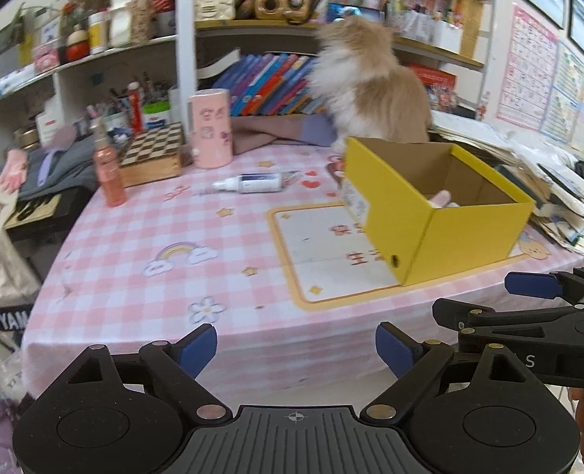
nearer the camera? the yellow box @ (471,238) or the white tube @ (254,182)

the yellow box

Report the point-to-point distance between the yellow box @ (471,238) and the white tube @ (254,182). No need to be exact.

356mm

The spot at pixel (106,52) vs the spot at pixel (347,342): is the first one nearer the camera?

nope

